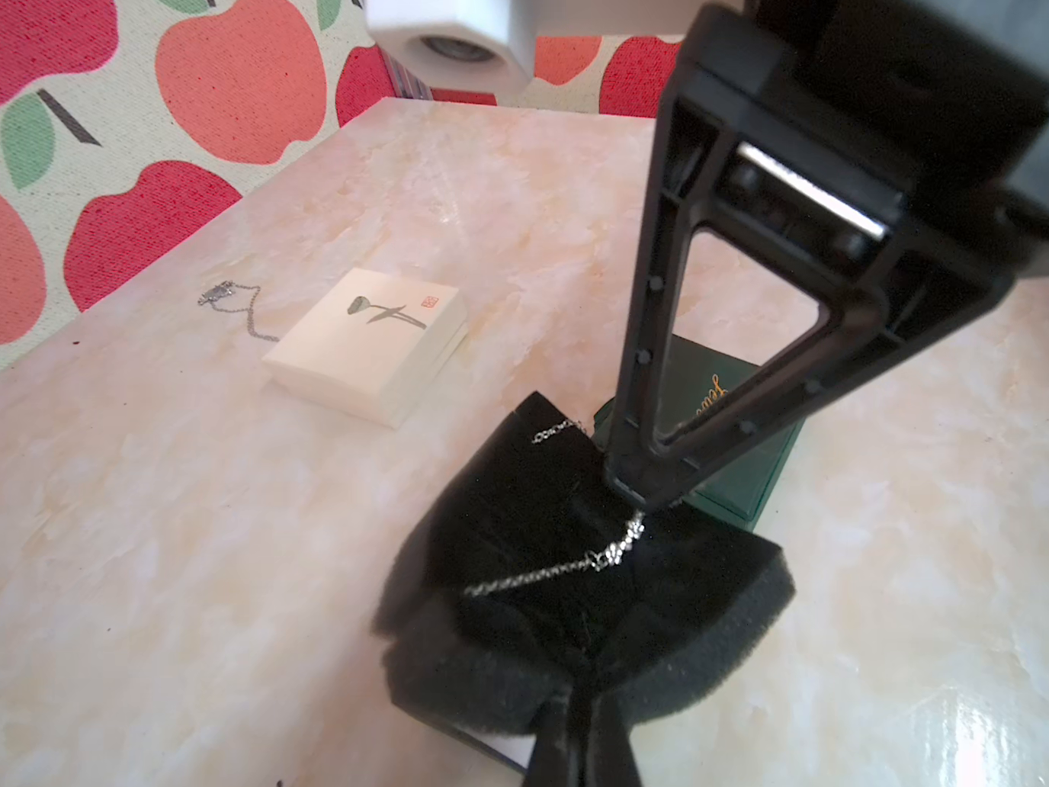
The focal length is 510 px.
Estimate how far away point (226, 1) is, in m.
0.50
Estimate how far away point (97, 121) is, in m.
0.44
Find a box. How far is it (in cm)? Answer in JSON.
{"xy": [364, 353], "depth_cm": 29.5}
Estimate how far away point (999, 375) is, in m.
0.28
